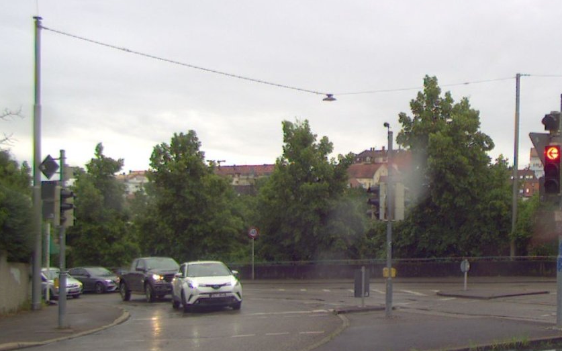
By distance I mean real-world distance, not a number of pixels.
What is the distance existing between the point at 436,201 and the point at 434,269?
393 cm

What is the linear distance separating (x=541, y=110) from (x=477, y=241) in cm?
2273

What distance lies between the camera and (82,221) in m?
49.4

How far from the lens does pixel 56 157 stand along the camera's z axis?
15748 mm

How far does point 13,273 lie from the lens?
20.6m

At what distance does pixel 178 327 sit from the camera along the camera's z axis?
14085mm

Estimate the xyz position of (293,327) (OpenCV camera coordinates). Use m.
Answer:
(0.26, 2.93, 13.12)

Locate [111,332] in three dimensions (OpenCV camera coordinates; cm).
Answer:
(-335, 304, 1350)

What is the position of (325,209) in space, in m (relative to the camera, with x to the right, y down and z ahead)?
(2.71, 1.95, 39.66)

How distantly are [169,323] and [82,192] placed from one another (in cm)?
3628

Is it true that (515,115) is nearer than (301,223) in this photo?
Yes

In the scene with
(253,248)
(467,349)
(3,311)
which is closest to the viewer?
(467,349)

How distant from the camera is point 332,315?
1525cm

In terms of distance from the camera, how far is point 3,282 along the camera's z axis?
1973 centimetres

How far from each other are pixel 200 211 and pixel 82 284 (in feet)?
37.0

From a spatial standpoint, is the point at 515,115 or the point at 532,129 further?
the point at 515,115

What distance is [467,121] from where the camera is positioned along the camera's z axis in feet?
113

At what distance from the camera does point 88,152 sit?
51515mm

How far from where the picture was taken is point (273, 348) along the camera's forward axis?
10.1 m

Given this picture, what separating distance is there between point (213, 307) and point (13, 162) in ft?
137

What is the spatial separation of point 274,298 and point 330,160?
773 inches

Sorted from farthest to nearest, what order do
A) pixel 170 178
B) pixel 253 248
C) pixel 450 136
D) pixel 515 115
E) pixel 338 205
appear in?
pixel 170 178 > pixel 253 248 > pixel 338 205 > pixel 450 136 > pixel 515 115

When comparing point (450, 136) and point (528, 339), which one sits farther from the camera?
point (450, 136)
